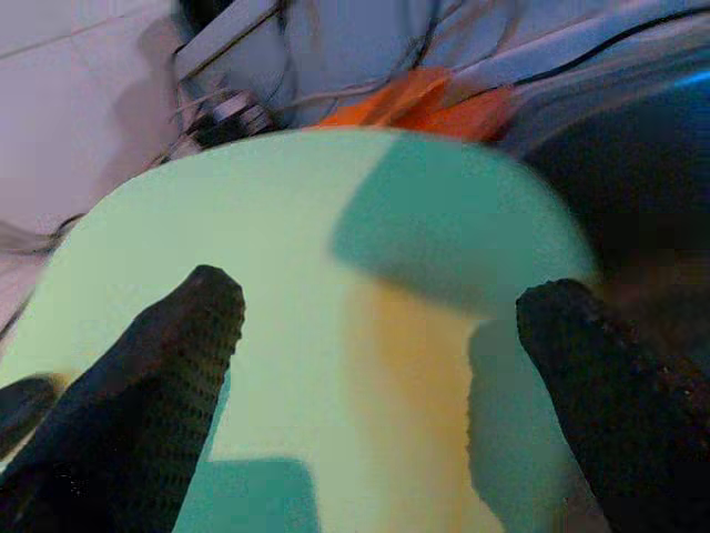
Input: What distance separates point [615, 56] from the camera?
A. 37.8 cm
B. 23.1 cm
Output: A.
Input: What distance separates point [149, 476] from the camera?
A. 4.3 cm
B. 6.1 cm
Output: B.
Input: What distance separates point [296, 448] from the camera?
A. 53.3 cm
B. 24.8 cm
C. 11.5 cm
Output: C.
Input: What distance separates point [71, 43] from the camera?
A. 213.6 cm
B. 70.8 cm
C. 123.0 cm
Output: B.
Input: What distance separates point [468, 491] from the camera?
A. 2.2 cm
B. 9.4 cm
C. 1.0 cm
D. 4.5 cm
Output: B.
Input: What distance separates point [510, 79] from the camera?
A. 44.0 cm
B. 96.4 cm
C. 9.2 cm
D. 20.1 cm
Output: A.
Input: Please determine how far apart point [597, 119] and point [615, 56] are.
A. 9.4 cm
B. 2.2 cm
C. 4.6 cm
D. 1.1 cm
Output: A.
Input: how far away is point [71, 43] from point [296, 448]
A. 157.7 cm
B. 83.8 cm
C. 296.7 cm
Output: B.
